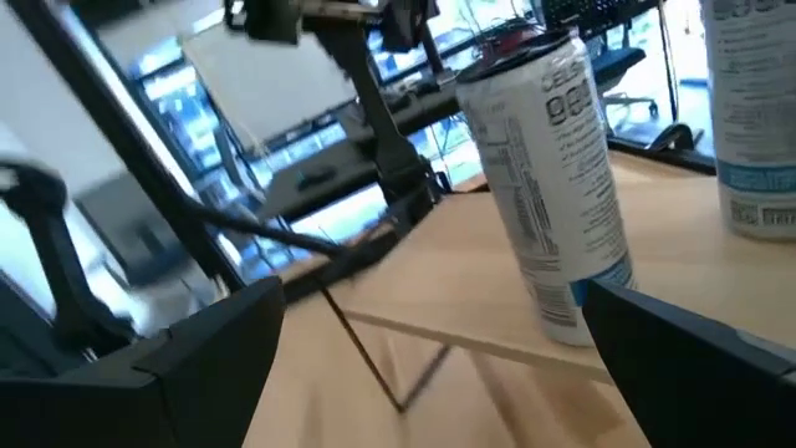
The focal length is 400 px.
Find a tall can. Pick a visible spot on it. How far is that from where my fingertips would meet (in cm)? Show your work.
Where the fingertips would meet: pixel (445, 292), depth ≈ 10.9 cm
Tall can: pixel (526, 93), depth ≈ 15.9 cm
Ahead = object depth - fingertip depth = 15.9 - 10.9 = 5.0 cm
Right of the fingertips ≈ 3.7 cm
Down from the fingertips ≈ -7.0 cm
Total distance = sqrt(ahead^2 + right^2 + down^2) = sqrt(5.0^2 + 3.7^2 + (-7.0)^2) = 9.4 cm
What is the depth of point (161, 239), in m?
2.848
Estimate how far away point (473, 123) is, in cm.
17.8
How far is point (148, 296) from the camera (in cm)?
309.2
